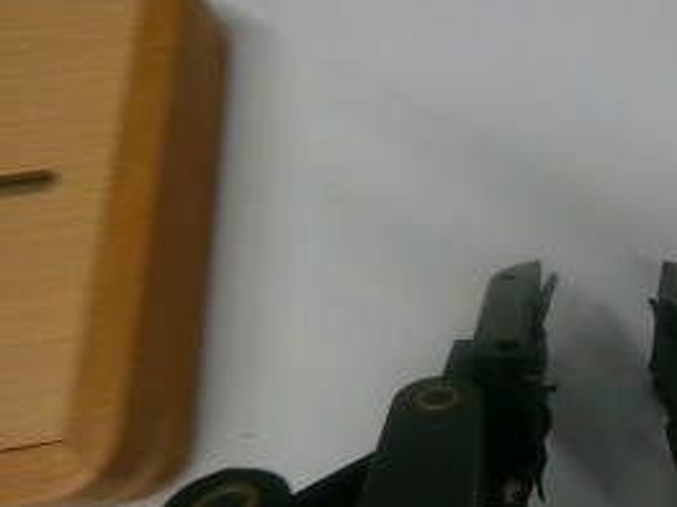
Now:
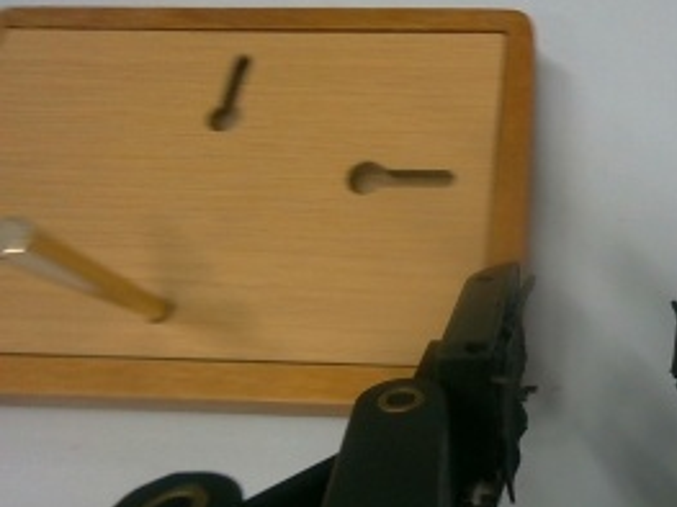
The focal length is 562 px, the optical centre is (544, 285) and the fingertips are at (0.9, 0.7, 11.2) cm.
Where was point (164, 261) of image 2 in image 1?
out of view
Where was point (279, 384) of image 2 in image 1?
out of view
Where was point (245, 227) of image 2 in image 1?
out of view
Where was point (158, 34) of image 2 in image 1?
out of view
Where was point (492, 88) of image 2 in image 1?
[120, 54]
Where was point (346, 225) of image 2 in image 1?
out of view
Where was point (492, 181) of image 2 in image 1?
[110, 176]
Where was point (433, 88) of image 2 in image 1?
[35, 63]
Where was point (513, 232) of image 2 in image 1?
[131, 241]
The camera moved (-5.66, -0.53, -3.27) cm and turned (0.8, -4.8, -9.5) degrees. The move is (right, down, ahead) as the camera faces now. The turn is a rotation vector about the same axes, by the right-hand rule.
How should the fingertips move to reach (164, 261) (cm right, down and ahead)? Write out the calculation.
In image 1: out of view, so can't triangulate
Estimated depth ≈ 13.8 cm
Right of the camera = (x - centre x) × depth / focal length = (164 - 544) × 13.8 / 562 = -9.3 cm
Down from the camera = (y - centre y) × depth / focal length = (261 - 285) × 13.8 / 562 = -0.6 cm
Offset = (right, down, depth) - fingertips = (-9.3, -0.6, 13.8) - (0.9, 0.7, 11.2) = (-10.2, -1.3, 2.6) cm
Between the fingers? no
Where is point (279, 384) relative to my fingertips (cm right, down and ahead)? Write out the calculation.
In image 1: out of view, so can't triangulate
Estimated depth ≈ 12.9 cm
Right of the camera = (x - centre x) × depth / focal length = (279 - 544) × 12.9 / 562 = -6.1 cm
Down from the camera = (y - centre y) × depth / focal length = (384 - 285) × 12.9 / 562 = 2.3 cm
Offset = (right, down, depth) - fingertips = (-6.1, 2.3, 12.9) - (0.9, 0.7, 11.2) = (-7.0, 1.6, 1.7) cm
Between the fingers? no
